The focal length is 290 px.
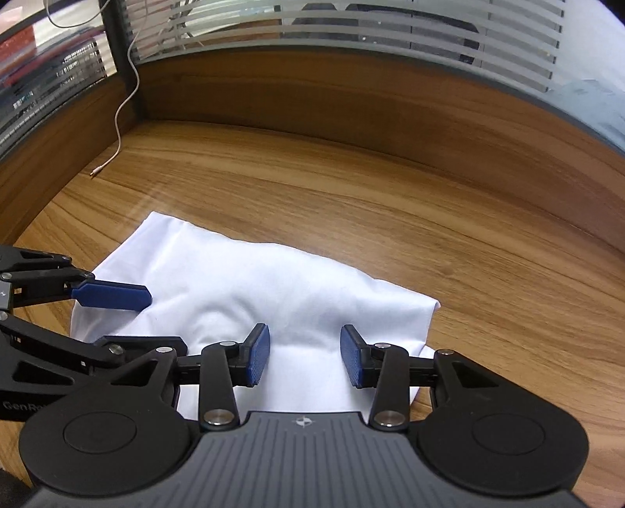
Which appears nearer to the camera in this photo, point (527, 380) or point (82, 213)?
point (527, 380)

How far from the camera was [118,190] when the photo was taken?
0.343 meters

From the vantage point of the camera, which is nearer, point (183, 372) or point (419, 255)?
point (183, 372)

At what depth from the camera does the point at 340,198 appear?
28.3 centimetres

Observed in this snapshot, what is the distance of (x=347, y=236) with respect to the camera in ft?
0.834

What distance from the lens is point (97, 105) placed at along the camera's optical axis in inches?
16.72

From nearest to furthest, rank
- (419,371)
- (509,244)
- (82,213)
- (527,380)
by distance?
(419,371) < (527,380) < (509,244) < (82,213)

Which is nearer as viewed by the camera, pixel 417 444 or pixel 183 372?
pixel 417 444

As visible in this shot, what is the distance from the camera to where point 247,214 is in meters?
0.283

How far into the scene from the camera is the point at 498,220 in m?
0.250

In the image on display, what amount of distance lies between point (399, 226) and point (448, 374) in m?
0.201

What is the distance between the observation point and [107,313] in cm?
19.1

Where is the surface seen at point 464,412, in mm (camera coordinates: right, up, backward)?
(36, -34, -52)

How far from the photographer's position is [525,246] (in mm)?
228

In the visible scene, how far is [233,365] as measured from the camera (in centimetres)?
9.0

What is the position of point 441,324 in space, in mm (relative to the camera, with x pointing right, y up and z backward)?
(103, -45, -198)

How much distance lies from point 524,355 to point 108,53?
0.801 m

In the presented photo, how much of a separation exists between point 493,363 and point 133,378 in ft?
0.720

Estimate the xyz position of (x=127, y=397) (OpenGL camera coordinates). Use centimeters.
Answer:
(-4.2, -3.2, -5.4)

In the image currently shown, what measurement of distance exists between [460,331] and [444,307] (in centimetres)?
2.4

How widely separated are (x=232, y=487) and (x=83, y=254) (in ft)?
1.147

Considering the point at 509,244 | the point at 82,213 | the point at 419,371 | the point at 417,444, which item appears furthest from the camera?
the point at 82,213

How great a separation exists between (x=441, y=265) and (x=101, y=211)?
0.410m
